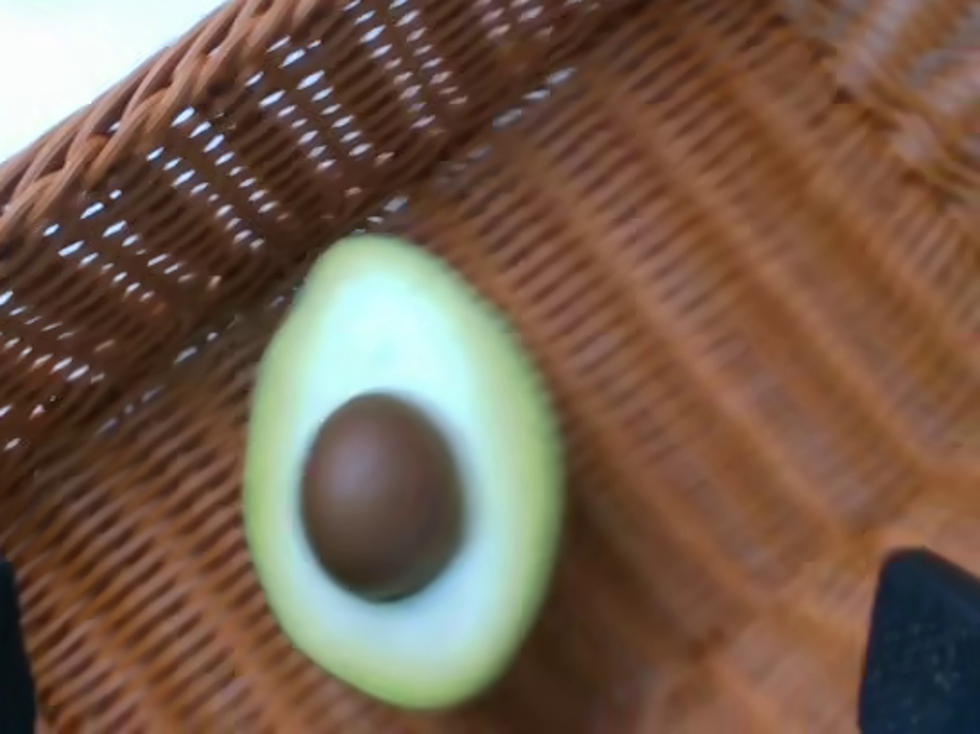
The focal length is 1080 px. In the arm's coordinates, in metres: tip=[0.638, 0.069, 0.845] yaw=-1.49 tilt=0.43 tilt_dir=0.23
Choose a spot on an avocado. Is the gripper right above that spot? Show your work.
Avocado: at (402, 491)
Going straight down, the gripper lands at: (456, 500)
Offset right in the picture: about -0.009 m
Offset up in the picture: about 0.002 m
Picture right, in the arm's axes = (cos(yaw), sin(yaw)) = (cos(-1.49), sin(-1.49)) = (0.081, -0.997)
Picture up, in the arm's axes = (-sin(yaw), cos(yaw)) = (0.997, 0.081)
Move = offset right * picture right + offset up * picture up = -0.009 * (0.081, -0.997) + 0.002 * (0.997, 0.081) = (0.001, 0.009) m
Target = tip + move = (0.638, 0.069) + (0.001, 0.009) = (0.639, 0.078) m
Distance to move = sqrt(0.001^2 + 0.009^2) = 0.009 m
Lined up (within 0.02 m)? 0.009 < 0.02, so yes
